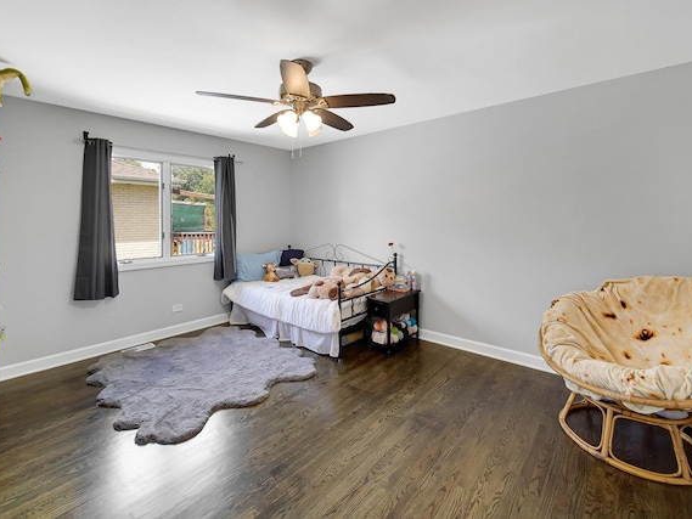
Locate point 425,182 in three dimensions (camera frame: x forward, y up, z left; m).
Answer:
(3.93, 0.91, -0.95)

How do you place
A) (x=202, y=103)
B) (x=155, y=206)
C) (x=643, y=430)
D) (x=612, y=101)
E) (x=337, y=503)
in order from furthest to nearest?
(x=155, y=206) → (x=202, y=103) → (x=612, y=101) → (x=643, y=430) → (x=337, y=503)

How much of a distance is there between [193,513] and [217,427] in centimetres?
72

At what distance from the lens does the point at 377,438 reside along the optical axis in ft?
7.36

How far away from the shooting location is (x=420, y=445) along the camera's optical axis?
216cm

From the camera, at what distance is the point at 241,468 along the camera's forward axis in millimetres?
1987

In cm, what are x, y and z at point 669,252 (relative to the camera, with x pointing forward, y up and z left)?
(255, 6, -257)

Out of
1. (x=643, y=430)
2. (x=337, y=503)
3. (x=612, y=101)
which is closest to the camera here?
(x=337, y=503)

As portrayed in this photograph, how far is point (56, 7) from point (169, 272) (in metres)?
2.92

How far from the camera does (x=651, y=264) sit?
2624 mm

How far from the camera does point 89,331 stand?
3659mm

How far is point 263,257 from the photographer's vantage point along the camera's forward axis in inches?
196

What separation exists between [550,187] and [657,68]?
3.63 feet

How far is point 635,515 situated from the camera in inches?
62.3

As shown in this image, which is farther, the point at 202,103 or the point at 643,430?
the point at 202,103

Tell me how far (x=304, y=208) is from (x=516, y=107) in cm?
322

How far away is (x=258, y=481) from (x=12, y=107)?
12.7ft

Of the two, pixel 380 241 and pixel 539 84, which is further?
pixel 380 241

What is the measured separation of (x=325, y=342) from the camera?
3.61 meters

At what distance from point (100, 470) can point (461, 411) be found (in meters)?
2.38

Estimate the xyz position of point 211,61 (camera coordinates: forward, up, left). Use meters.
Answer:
(2.46, 1.44, 0.98)

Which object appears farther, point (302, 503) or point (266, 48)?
point (266, 48)

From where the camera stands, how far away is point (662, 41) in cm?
212
